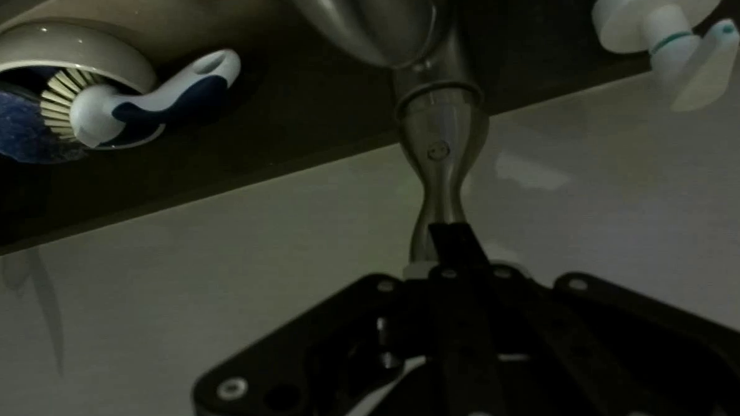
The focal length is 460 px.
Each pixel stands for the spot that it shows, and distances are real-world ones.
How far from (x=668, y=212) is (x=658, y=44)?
0.12 m

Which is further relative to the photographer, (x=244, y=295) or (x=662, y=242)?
(x=244, y=295)

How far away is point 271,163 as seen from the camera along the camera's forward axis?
0.40m

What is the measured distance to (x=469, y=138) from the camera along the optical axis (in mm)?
228

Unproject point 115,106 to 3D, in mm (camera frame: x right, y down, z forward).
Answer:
(-202, -80, 364)

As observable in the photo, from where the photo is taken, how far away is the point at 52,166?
0.49 meters

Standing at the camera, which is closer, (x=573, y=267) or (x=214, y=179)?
(x=573, y=267)

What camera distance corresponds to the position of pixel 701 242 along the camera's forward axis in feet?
0.95

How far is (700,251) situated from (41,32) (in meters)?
0.48

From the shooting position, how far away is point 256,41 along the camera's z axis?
386 mm

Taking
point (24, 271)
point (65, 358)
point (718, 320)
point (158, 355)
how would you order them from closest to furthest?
point (718, 320), point (158, 355), point (65, 358), point (24, 271)

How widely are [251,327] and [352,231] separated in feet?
0.39

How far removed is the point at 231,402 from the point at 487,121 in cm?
20.0

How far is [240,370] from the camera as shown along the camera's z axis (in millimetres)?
90

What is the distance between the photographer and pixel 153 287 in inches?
16.81

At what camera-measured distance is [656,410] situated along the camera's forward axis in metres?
0.07

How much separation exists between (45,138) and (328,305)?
386mm

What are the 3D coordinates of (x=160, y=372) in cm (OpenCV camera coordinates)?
(-18.2, 14.4, 39.9)

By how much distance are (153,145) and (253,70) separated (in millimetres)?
128

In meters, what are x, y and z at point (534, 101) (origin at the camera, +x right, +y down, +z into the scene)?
(0.121, -0.079, 0.338)

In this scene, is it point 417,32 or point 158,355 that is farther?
point 158,355

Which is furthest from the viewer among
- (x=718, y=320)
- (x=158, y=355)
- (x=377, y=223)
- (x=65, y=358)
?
(x=65, y=358)

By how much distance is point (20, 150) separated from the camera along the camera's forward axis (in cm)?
37.2
